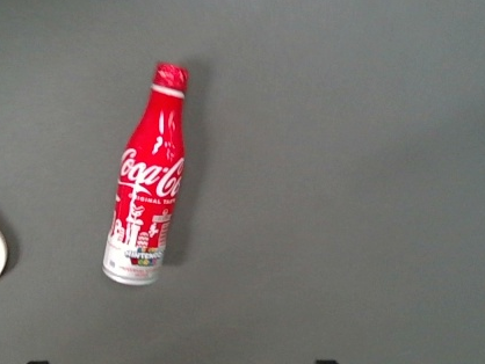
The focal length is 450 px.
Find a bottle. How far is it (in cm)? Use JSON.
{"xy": [152, 158], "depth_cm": 35.9}
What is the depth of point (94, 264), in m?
0.436
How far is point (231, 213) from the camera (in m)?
0.419
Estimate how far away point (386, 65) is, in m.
0.382
